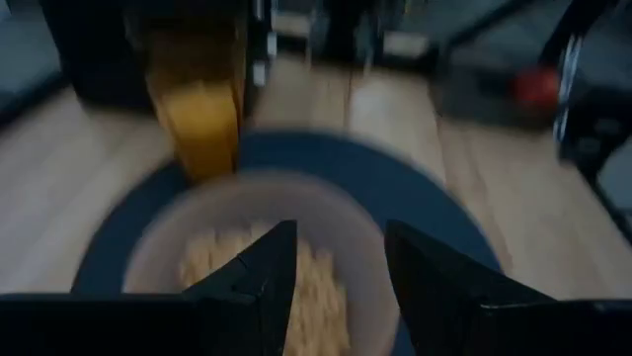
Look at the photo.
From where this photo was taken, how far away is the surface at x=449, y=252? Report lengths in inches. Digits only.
3.1
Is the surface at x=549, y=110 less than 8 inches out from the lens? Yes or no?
no
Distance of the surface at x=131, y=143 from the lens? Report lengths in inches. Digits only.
15.1
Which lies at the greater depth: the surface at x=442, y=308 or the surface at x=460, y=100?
surface at x=460, y=100
